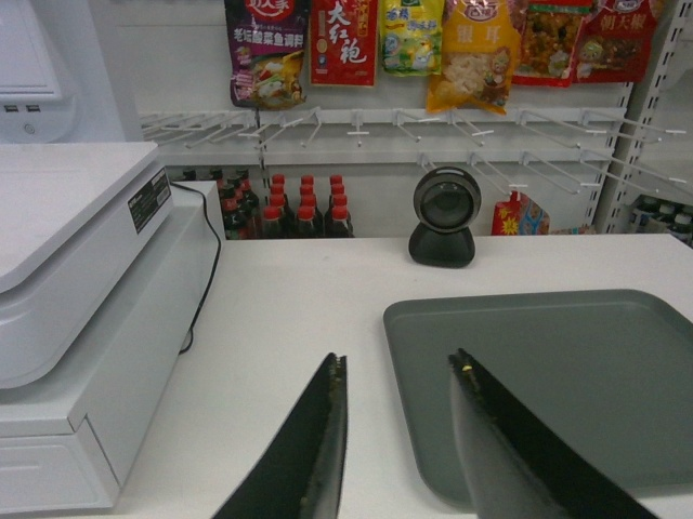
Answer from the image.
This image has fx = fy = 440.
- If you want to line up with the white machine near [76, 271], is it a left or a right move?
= left
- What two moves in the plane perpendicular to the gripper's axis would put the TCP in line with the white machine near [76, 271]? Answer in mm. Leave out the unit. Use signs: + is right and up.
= [-196, -81]
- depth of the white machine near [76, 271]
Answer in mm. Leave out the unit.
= 291
